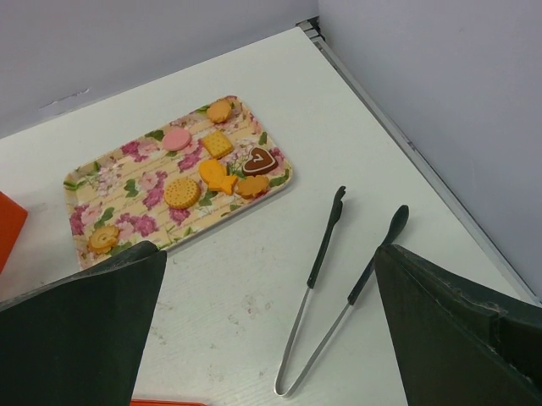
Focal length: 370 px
[request] The point at (285,225) is how far from the camera?
[reply] That's 45.6 cm.
[request] depth from camera for the point at (506,28)
[reply] Approximately 30.8 cm.
[request] How far back from the lens is the point at (157,315)?
[reply] It's 42.0 cm away.
[request] What is the distance between the camera and the point at (198,202)?
[reply] About 49.4 cm from the camera.
[request] Would the point at (233,287) be more than 23 cm from the camera in this shot? Yes or no?
[reply] Yes.
[request] Is the point at (297,309) or is the point at (98,189) the farther one from the camera?
[reply] The more distant is the point at (98,189).
[request] Estimate the real-world distance between the point at (297,309) and the point at (198,202).
[reply] Around 19.7 cm, point to point.
